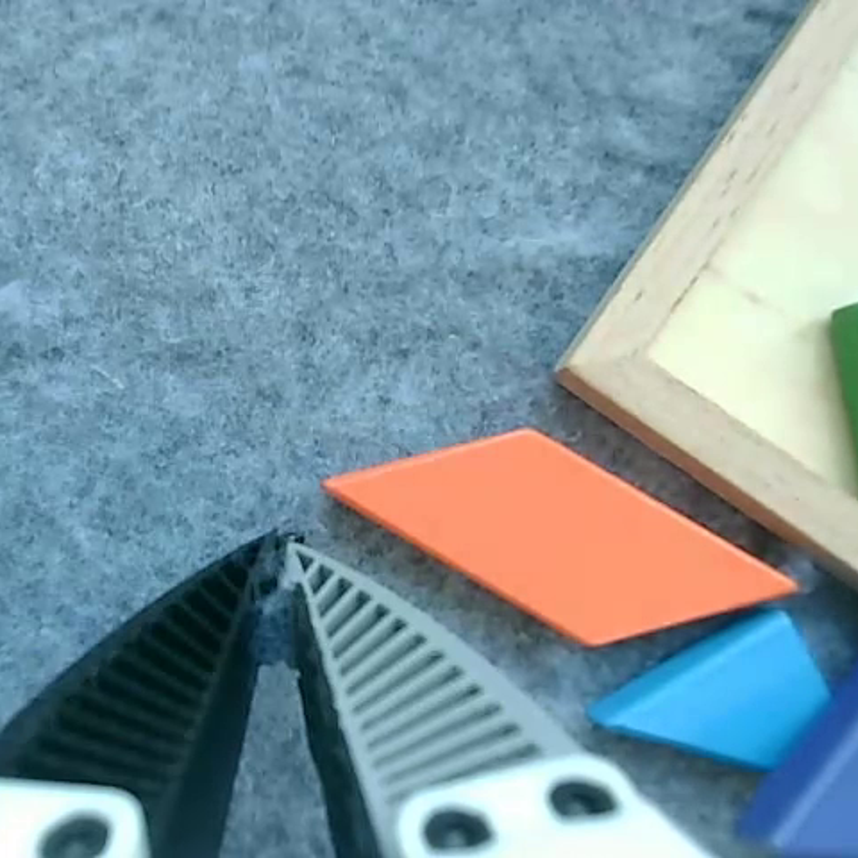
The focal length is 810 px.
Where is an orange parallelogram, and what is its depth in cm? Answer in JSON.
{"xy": [555, 535], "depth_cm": 12.4}
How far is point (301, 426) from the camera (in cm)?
13.3
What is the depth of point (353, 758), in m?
0.083
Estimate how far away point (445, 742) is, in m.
0.084
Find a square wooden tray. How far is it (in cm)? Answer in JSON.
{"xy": [703, 353], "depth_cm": 13.3}
